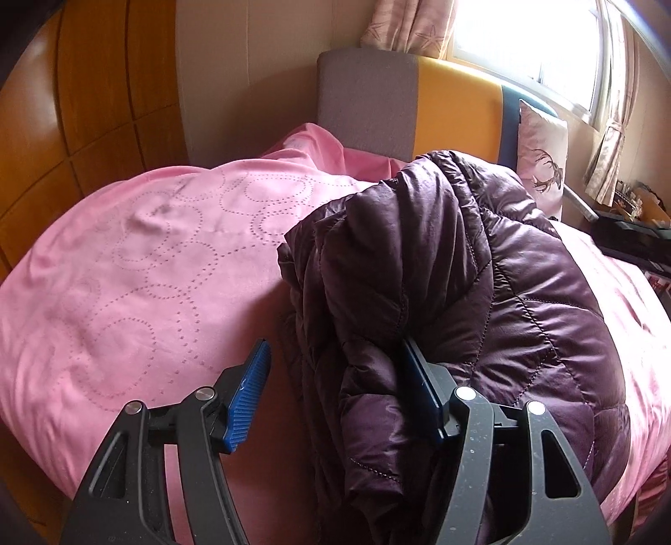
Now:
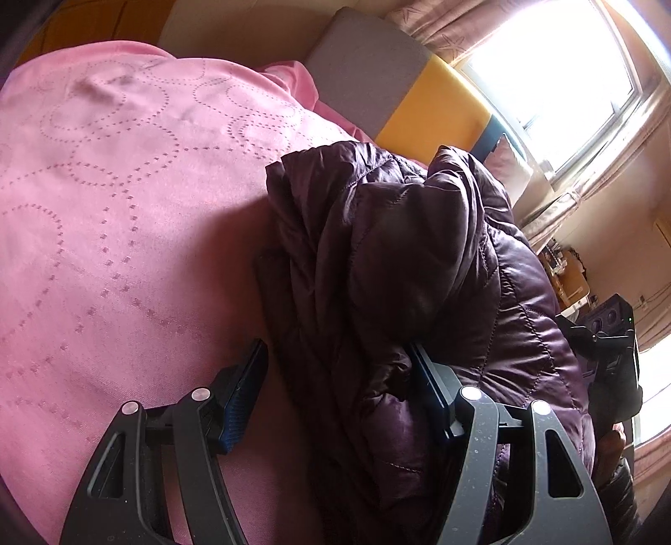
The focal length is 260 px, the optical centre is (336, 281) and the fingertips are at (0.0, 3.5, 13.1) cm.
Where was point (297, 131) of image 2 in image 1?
[307, 204]
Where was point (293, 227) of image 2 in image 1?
[294, 286]
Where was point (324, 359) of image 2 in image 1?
[314, 370]
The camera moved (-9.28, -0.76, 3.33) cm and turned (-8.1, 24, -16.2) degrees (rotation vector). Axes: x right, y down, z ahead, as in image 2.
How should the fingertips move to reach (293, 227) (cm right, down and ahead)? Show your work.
Same point in image 1: (294, 286)
Lens distortion: small
Without the rotation = (294, 286) rotated by (8.1, -24, 16.2) degrees = (172, 215)
Disparity in x = 172 - 293 = -121 px
Pixels from centre = 172 - 336 = -164 px
Depth = (focal length * move right - pixels from centre * move ahead) / disparity = (260 * (-9.28) - (-164) * 3.33) / (-121) = (-2412.8 - (-546.12)) / (-121) = -1866.68 / (-121) = 15.4 cm
Right of the camera = (x - centre x) * depth / focal length = (293 - 336) * 15.4 / 260 = -2.5 cm
Down from the camera = (y - centre y) * depth / focal length = (227 - 281) * 15.4 / 260 = -3.2 cm
From the fingertips = (right, down, depth) - fingertips = (-2.5, -3.2, 15.4) - (0.0, 3.5, 13.1) = (-2.5, -6.7, 2.3) cm
Between the fingers? no
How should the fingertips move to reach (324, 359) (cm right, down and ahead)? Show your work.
Same point in image 1: (314, 370)
Lens distortion: small
Without the rotation = (314, 370) rotated by (8.1, -24, 16.2) degrees = (174, 314)
Disparity in x = 174 - 324 = -150 px
Pixels from centre = 174 - 336 = -162 px
Depth = (focal length * move right - pixels from centre * move ahead) / disparity = (260 * (-9.28) - (-162) * 3.33) / (-150) = (-2412.8 - (-539.46)) / (-150) = -1873.34 / (-150) = 12.5 cm
Right of the camera ~ -0.6 cm
Down from the camera ~ 3.9 cm
From the fingertips = (right, down, depth) - fingertips = (-0.6, 3.9, 12.5) - (0.0, 3.5, 13.1) = (-0.6, 0.4, -0.6) cm
Between the fingers? yes
